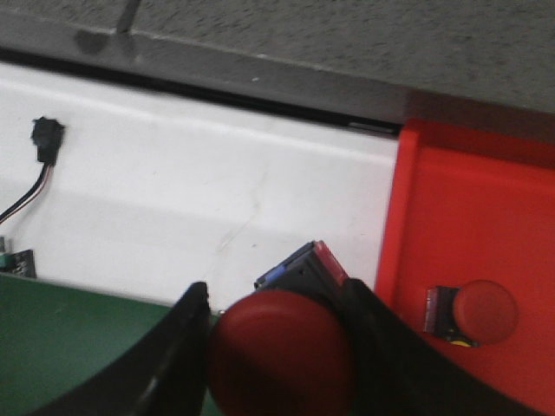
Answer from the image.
If I'm looking through this camera, how far away is the surface at (382,371), in mm? Answer: Relative to the camera, the surface at (382,371) sits at a depth of 78 mm.
Of the surface at (308,314) and the surface at (488,100), which has the smaller depth? Answer: Looking at the surface at (308,314) and the surface at (488,100), the camera sits closer to the surface at (308,314).
The surface at (84,133) is how far from the camera, in mm? Answer: From where the picture was taken, the surface at (84,133) is about 379 mm away.
In this picture, how far from the camera is the surface at (339,368), in mm? Answer: The distance from the camera to the surface at (339,368) comes out to 95 mm.
Which is the more distant of the surface at (342,177) and the surface at (313,30)? Answer: Of the two, the surface at (342,177) and the surface at (313,30), the farther is the surface at (342,177).
